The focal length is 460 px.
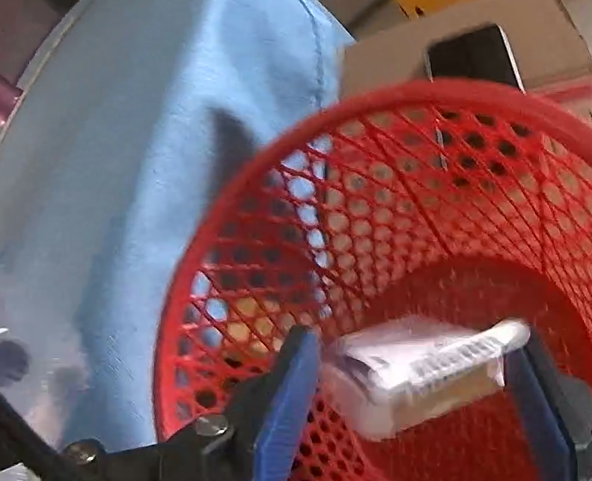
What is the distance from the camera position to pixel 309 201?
0.796 ft

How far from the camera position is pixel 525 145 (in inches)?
7.00

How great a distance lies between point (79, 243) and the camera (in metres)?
0.233

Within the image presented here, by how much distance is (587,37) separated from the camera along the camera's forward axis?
71.7 cm

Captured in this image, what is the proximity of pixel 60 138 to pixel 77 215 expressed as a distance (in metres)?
0.133

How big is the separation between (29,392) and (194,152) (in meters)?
0.166

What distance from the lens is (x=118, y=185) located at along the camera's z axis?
226mm

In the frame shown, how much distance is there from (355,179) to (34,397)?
219 mm

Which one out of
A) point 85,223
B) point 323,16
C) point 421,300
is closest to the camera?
point 85,223

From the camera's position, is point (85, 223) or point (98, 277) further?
point (85, 223)

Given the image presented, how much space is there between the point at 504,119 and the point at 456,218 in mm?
97

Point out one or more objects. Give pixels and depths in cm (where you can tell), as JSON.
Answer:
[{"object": "box", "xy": [538, 28], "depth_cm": 31.5}, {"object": "small wrapped packet", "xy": [422, 375]}]

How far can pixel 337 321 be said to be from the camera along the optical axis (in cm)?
29.9

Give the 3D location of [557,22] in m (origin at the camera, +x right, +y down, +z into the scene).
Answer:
(0.209, -0.184, 0.306)

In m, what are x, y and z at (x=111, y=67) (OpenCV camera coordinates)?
(-0.153, -0.130, 0.328)

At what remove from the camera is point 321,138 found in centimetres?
22.8

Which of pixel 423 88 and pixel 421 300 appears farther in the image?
pixel 421 300

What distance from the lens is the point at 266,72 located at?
0.292 meters
